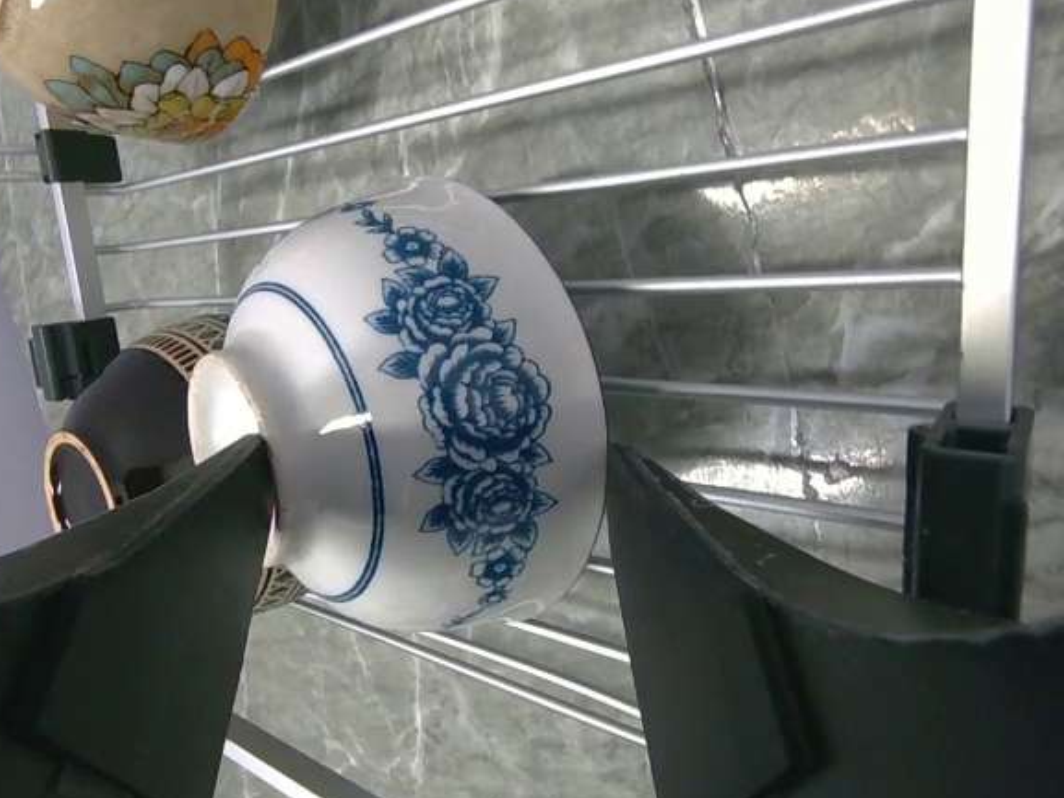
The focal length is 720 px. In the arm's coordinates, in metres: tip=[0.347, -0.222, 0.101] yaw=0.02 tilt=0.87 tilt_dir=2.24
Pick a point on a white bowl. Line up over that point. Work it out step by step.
White bowl: at (406, 356)
Spot straight below the gripper: (442, 456)
Offset right in the picture ≈ 0.001 m
Offset up in the picture ≈ 0.024 m
Picture right, in the arm's axes = (cos(yaw), sin(yaw)) = (cos(0.02), sin(0.02)) = (1.000, 0.020)
Picture up, in the arm's axes = (-sin(yaw), cos(yaw)) = (-0.020, 1.000)
Move = offset right × picture right + offset up × picture up = 0.001 × (1.000, 0.020) + 0.024 × (-0.020, 1.000) = (0.001, 0.024) m
New position = tip + move = (0.347, -0.222) + (0.001, 0.024) = (0.348, -0.198) m
Length of the move = √(0.001² + 0.024²) = 0.024 m
Lined up before the move (within 0.02 m)? 0.024 ≥ 0.02, so no
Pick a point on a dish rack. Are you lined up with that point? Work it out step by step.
Dish rack: at (78, 164)
Spot straight below the gripper: (442, 456)
Offset right in the picture ≈ -0.210 m
Offset up in the picture ≈ 0.067 m
Picture right, in the arm's axes = (cos(yaw), sin(yaw)) = (cos(0.02), sin(0.02)) = (1.000, 0.020)
Picture up, in the arm's axes = (-sin(yaw), cos(yaw)) = (-0.020, 1.000)
Move = offset right × picture right + offset up × picture up = -0.210 × (1.000, 0.020) + 0.067 × (-0.020, 1.000) = (-0.211, 0.063) m
New position = tip + move = (0.347, -0.222) + (-0.211, 0.063) = (0.136, -0.159) m
Length of the move = √((-0.211)² + 0.063²) = 0.220 m
Lined up (within 0.02 m)? 0.220 ≥ 0.02, so no
